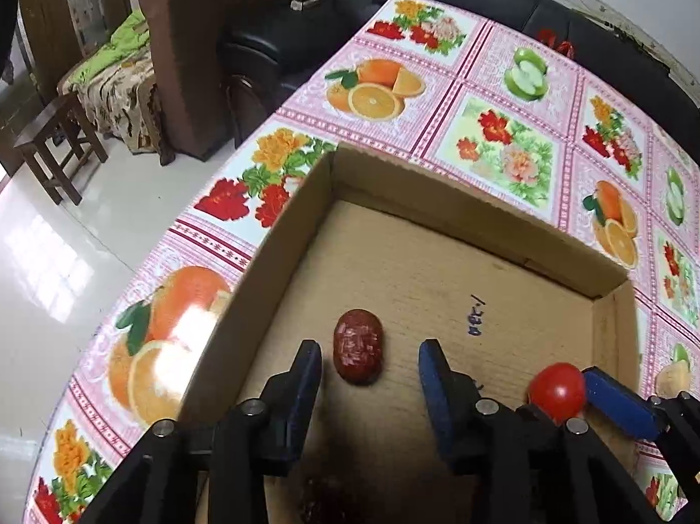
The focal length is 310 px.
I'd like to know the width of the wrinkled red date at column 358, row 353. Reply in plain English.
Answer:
Close to 0.021 m.
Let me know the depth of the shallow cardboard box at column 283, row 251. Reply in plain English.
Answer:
Depth: 0.139 m.
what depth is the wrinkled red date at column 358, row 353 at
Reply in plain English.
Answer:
The depth is 0.124 m.
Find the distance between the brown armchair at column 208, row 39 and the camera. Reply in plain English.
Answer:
I'd estimate 0.759 m.
